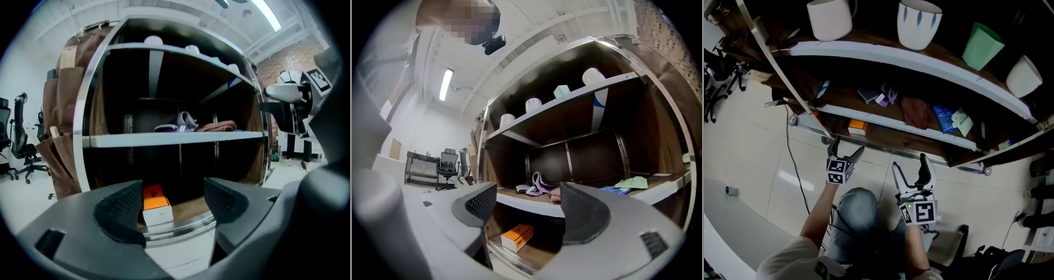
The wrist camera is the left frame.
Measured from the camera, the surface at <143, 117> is 0.555 m away.
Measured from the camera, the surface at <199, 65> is 0.261 m away.
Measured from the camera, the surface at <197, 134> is 0.199 m away.
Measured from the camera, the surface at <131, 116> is 0.528 m away.
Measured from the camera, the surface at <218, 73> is 0.296 m away.
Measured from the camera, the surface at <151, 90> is 0.446 m away.
